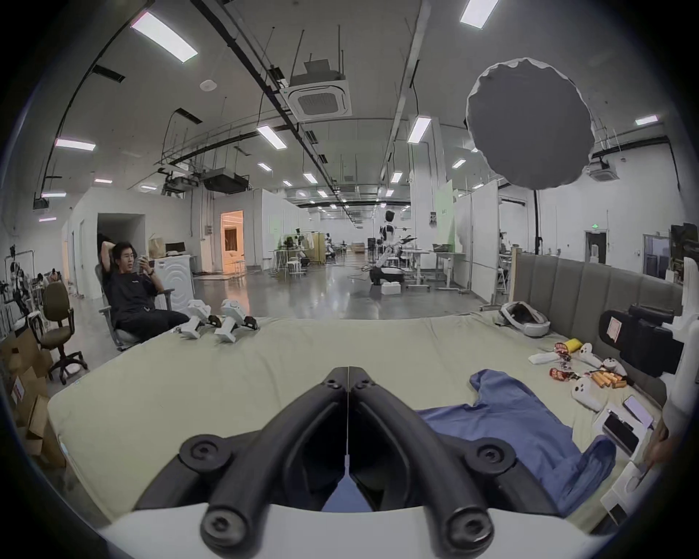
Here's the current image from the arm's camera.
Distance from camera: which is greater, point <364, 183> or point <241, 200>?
point <364, 183>
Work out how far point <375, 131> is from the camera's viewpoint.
approx. 540 cm
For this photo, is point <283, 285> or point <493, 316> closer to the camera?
point <493, 316>
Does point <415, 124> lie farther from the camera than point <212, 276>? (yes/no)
no
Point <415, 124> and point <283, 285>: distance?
approx. 465 cm
